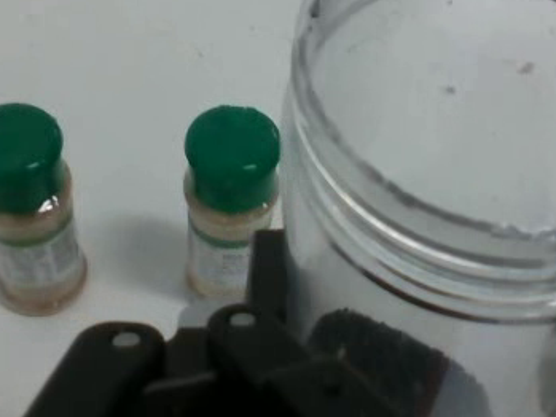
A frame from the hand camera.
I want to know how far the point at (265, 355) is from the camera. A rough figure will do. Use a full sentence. The point at (265, 355) is at a depth of 0.13 meters.
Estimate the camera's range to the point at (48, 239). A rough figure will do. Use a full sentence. The point at (48, 239) lies at roughly 0.38 meters from the camera.
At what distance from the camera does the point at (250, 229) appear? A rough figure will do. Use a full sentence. The point at (250, 229) appears at a camera distance of 0.37 meters.
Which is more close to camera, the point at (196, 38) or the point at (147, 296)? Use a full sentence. Of the point at (196, 38) and the point at (147, 296), the shallower in depth is the point at (147, 296).
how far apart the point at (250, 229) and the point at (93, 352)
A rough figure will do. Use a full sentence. The distance of the point at (250, 229) from the point at (93, 352) is about 0.24 meters.
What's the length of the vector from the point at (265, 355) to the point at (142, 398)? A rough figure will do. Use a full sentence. Between the point at (265, 355) and the point at (142, 398), the distance is 0.02 meters.
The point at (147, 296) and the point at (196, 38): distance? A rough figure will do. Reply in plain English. Straight-line distance, the point at (147, 296) to the point at (196, 38): 0.16 meters.
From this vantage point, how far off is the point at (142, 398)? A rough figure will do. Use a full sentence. The point at (142, 398) appears at a camera distance of 0.13 meters.
